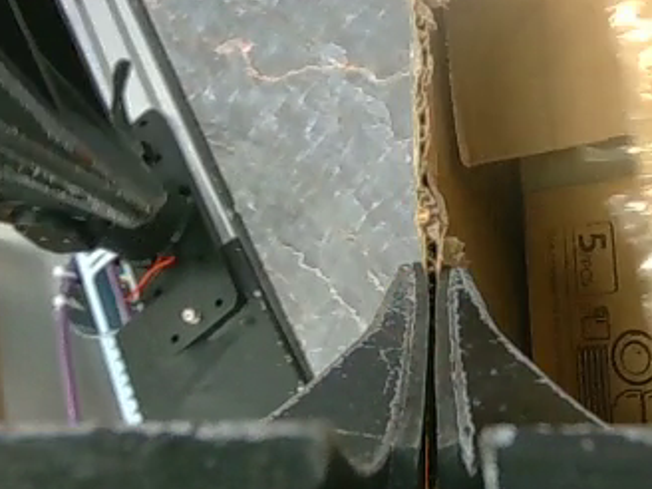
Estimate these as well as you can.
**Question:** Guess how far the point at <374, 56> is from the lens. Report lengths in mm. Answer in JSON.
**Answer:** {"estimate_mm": 543}

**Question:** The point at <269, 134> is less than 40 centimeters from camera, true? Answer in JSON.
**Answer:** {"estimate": false}

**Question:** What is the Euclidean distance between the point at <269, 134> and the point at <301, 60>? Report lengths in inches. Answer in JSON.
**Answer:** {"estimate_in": 2.4}

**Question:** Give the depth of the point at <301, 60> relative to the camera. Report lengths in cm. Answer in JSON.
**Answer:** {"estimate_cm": 57.9}

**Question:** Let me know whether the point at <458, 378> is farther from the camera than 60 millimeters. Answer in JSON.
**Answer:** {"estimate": true}

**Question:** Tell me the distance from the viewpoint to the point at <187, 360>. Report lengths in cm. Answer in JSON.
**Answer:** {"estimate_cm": 54.9}

